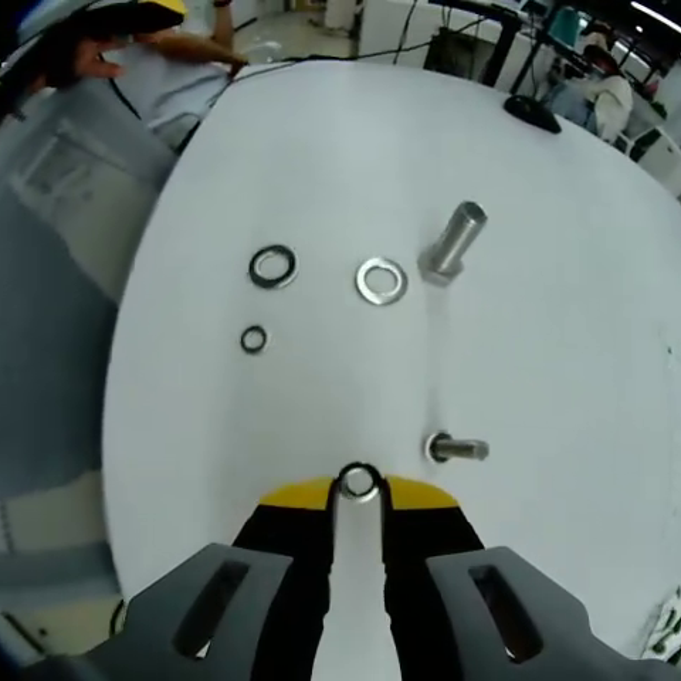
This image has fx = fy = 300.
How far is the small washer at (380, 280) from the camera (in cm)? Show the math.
Actual size ≈ 3.5 cm
Edge pixels: (363, 263), (398, 298)
Apparent size = √((398 − 363)² + (298 − 263)²) = 49 px
Depth = focal length × actual size / apparent size = 300 × 3.5 / 49 = 21.4 cm
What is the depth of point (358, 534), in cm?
15.6
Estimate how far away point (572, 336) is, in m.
0.204
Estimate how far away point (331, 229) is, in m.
0.212
